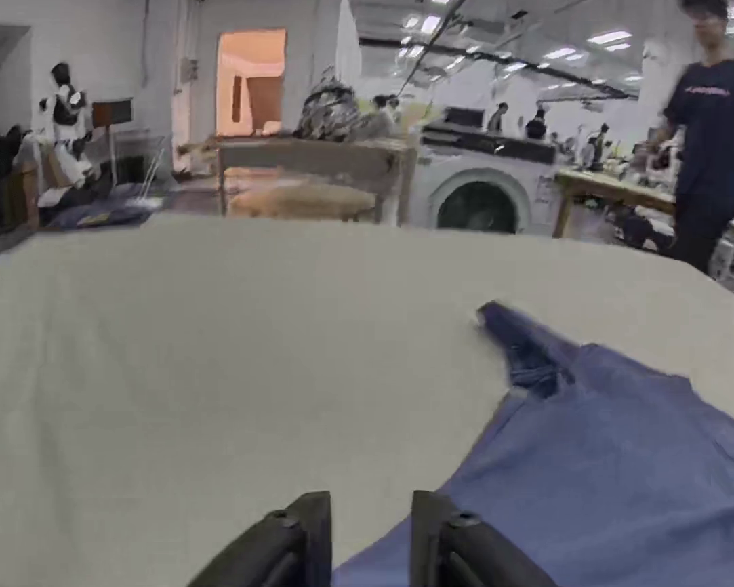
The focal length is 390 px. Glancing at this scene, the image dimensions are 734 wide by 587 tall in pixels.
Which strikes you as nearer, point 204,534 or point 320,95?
point 204,534

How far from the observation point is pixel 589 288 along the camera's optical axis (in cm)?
71.6

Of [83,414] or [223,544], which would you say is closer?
[223,544]

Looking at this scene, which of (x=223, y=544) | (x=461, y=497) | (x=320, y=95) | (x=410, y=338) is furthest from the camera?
(x=320, y=95)

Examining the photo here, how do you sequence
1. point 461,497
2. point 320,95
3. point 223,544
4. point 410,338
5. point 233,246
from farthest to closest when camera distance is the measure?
1. point 320,95
2. point 233,246
3. point 410,338
4. point 461,497
5. point 223,544

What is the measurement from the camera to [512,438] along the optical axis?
331 millimetres

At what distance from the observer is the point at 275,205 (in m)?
1.739

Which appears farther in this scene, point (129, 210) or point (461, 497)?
point (129, 210)

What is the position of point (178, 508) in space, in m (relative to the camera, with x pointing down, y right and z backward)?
(0.159, -0.142, -0.237)

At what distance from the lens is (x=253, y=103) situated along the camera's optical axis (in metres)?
5.954

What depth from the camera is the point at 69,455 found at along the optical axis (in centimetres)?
25.3

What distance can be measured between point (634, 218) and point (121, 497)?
15.572ft

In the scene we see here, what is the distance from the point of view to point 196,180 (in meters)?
5.149

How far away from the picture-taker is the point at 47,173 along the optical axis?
352.1 centimetres

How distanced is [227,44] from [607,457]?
7316mm

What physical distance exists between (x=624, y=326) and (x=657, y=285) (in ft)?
1.221

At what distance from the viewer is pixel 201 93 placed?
5.584 m

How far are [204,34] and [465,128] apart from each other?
611.8cm

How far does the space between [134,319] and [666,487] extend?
2.156ft

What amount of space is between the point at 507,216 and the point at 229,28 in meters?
6.143

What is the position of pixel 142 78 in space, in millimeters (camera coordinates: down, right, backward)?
(-3381, -3401, -4731)

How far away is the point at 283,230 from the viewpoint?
89.5cm

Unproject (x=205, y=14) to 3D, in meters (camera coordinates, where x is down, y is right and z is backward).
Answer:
(-4.702, -2.645, -5.017)
